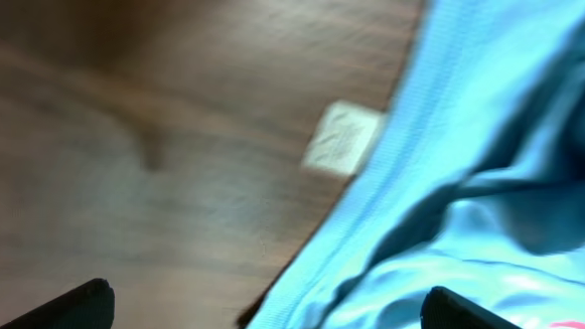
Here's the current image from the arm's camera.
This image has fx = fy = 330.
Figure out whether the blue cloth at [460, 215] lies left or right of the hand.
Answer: Right
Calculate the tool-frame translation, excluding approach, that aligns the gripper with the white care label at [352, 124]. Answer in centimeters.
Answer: Right by 3.1 cm, up by 3.8 cm
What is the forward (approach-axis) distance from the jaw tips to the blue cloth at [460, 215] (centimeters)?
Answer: Approx. 4.5 cm
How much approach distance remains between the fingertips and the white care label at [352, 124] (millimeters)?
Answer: Approx. 47 mm
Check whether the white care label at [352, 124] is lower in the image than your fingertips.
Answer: No
